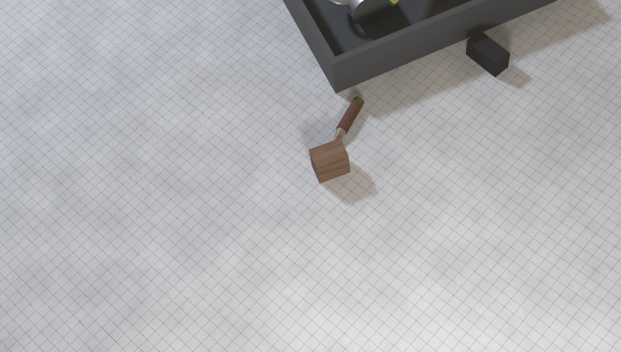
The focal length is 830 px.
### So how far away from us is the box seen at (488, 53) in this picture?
1.27 meters

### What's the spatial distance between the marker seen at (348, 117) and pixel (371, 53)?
0.10 meters

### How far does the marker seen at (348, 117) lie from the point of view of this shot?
1.26 meters

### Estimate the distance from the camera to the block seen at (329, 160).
1.19 meters

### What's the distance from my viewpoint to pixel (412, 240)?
1.17 meters

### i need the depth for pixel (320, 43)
1.27 meters

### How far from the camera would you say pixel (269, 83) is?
1.33 meters

